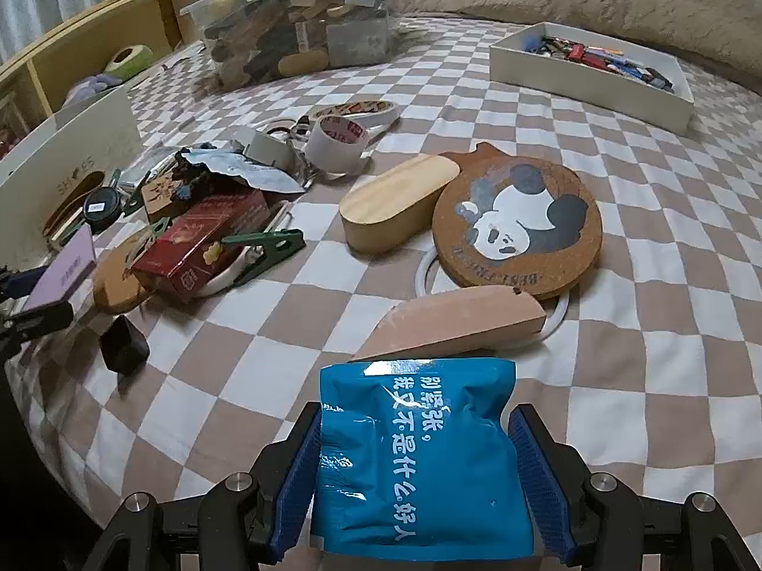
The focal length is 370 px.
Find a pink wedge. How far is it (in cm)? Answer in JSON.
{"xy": [459, 324], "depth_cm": 15.6}
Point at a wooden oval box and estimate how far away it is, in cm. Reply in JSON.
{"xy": [396, 211], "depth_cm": 19.9}
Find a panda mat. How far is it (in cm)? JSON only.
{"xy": [519, 220], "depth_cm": 19.2}
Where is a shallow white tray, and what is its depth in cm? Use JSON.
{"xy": [589, 81], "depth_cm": 33.9}
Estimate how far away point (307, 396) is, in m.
0.155
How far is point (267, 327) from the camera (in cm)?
18.0
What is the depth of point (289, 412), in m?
0.150
